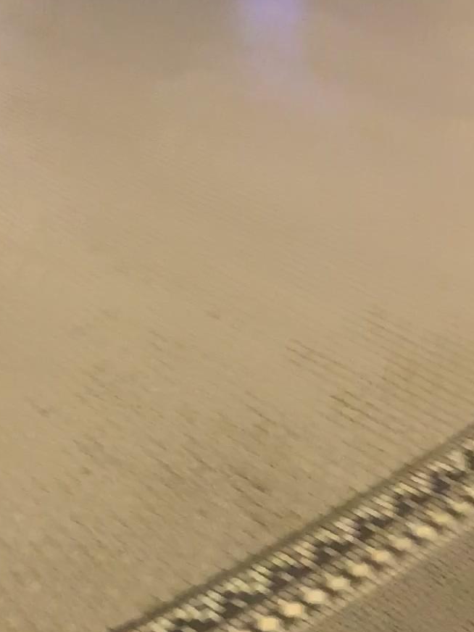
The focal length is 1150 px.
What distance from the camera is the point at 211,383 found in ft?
9.68

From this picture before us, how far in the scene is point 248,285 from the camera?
3.48m

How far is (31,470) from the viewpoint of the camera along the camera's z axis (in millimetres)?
2619

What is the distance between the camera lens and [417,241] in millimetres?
3723

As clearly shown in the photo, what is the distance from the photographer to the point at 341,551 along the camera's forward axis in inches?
91.2

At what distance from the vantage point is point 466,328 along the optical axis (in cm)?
316

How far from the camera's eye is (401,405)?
9.25 ft

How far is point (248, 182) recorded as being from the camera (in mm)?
4301

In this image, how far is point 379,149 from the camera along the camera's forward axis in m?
4.56

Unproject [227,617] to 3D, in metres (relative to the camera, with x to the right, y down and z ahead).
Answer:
(-0.02, 0.57, 2.14)
